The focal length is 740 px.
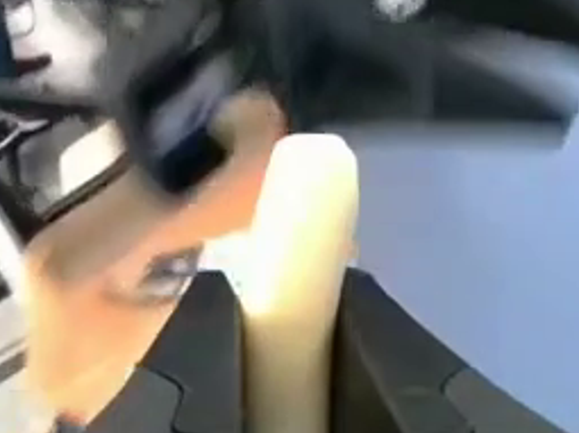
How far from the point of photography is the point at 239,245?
1.926 ft

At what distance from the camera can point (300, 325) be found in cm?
8.8

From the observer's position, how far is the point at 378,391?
7.0 centimetres

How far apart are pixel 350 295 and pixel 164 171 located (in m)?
0.111

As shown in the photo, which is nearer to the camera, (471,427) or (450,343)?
(471,427)

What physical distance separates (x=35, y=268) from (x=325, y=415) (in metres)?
0.569

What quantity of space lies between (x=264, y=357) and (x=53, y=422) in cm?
54.3

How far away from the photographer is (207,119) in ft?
0.655

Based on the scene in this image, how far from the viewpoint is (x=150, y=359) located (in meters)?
0.076

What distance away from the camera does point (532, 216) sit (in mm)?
484

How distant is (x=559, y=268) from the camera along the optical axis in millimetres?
453

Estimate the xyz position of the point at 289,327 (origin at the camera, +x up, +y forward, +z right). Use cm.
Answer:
(-1.3, 8.8, 0.0)

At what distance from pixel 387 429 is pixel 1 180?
63.5 cm

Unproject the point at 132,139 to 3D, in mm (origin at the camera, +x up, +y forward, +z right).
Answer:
(20, 183, -40)

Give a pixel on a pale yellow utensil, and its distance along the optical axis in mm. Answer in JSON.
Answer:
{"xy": [289, 250], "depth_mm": 89}

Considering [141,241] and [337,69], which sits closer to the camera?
[337,69]

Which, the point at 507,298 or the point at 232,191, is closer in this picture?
the point at 507,298

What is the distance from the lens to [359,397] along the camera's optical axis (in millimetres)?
76
